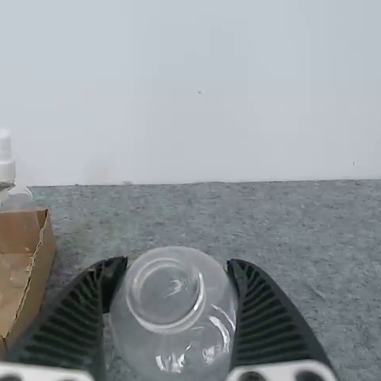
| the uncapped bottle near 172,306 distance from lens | 4.4 inches |
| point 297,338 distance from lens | 3.3 inches |
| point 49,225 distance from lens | 14.4 inches |
